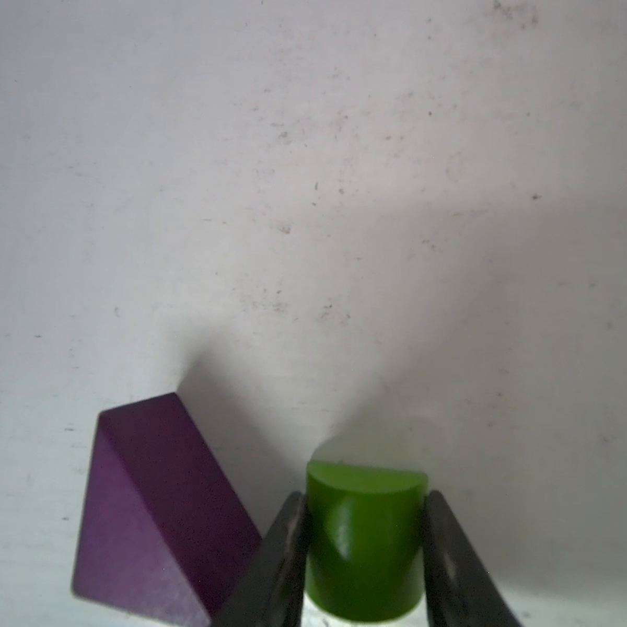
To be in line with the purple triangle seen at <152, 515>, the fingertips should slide 5 cm to the left.
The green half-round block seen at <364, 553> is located 1 cm from the end effector's fingertips.
